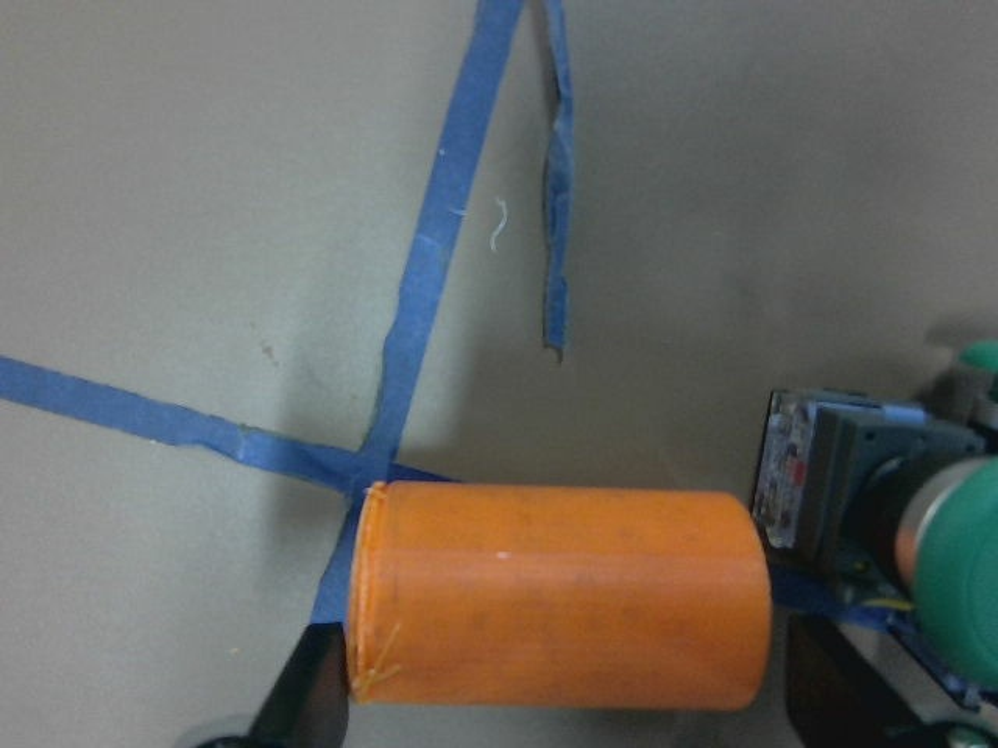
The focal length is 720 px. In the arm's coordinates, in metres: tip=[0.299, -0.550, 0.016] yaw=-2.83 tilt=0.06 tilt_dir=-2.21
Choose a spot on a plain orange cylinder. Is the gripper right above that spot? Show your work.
Plain orange cylinder: at (563, 597)
Spot straight below the gripper: (559, 635)
Error right in the picture ≈ -0.001 m
Error up in the picture ≈ 0.017 m
Picture right, in the arm's axes = (cos(yaw), sin(yaw)) = (cos(-2.83), sin(-2.83)) = (-0.952, -0.307)
Picture up, in the arm's axes = (-sin(yaw), cos(yaw)) = (0.307, -0.952)
Move = error right × picture right + error up × picture up = -0.001 × (-0.952, -0.307) + 0.017 × (0.307, -0.952) = (0.006, -0.016) m
New position = tip + move = (0.299, -0.550) + (0.006, -0.016) = (0.305, -0.566) m
Distance to move = √(0.006² + (-0.016)²) = 0.017 m
Lined up (within 0.02 m)? 0.017 < 0.02, so yes
